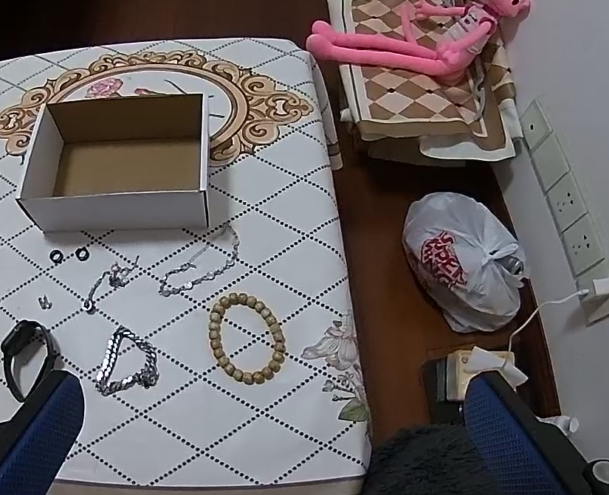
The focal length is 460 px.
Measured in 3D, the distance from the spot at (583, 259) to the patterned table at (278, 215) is 59.9 centimeters.
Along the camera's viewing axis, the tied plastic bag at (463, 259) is 77.6 centimeters out.
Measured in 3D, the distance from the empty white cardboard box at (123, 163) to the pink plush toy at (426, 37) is 80.3 centimeters.
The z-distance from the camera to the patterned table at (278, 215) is 46.6 centimeters.
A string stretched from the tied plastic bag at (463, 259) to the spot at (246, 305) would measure 49.0 centimeters.
